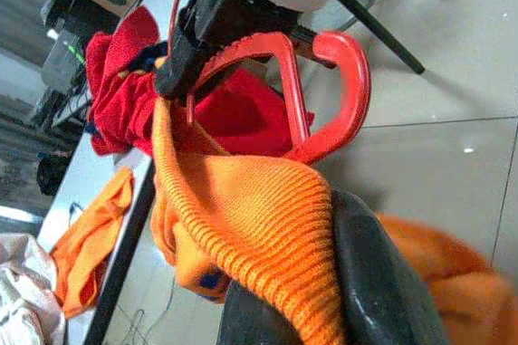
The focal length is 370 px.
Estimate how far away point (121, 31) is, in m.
0.585
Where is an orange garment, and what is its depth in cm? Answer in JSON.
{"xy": [80, 253], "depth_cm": 53.6}
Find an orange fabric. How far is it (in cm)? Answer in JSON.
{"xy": [255, 213], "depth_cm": 7.3}
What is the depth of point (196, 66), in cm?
18.9
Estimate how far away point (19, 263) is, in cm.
59.8
